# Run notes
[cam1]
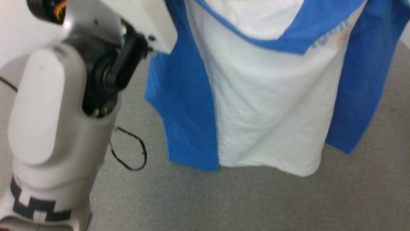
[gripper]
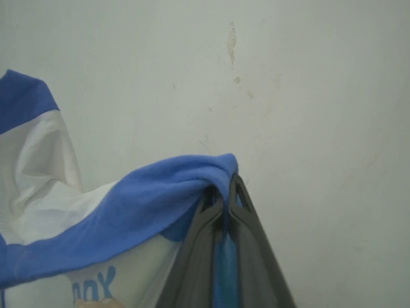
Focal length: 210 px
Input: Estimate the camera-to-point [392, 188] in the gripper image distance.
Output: 36.6 centimetres
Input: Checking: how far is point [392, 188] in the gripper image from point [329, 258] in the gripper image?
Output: 20.8 centimetres
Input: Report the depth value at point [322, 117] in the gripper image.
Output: 41.9 centimetres
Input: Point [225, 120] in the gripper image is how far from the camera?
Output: 54.1 centimetres
